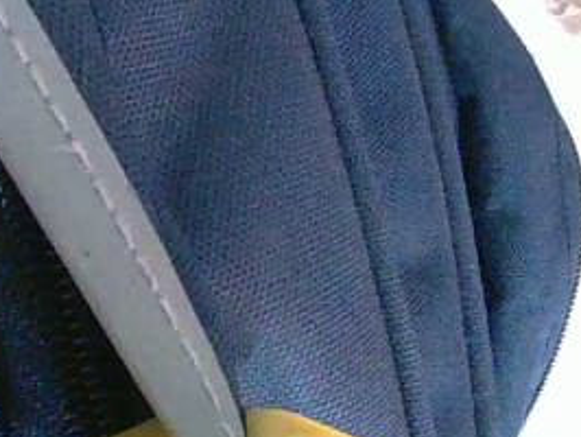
<question>Estimate, in the real 3D scene, the distance from the surface at x=195, y=178 to the surface at x=191, y=134.</question>
<answer>Just about 0.5 cm.</answer>
<question>How far off is the surface at x=75, y=31 from whoever took this picture?</question>
<answer>About 8.1 cm from the camera.</answer>
<question>Could you estimate how far the surface at x=228, y=289 is from the camera?</question>
<answer>Roughly 9.4 cm from the viewpoint.</answer>
<question>Please identify which of the surface at x=302, y=186 and the surface at x=75, y=350 is nearest the camera.</question>
<answer>Should be the surface at x=75, y=350.</answer>
<question>What's the depth of the surface at x=195, y=178 in this frame?</question>
<answer>That's 9.4 cm.</answer>
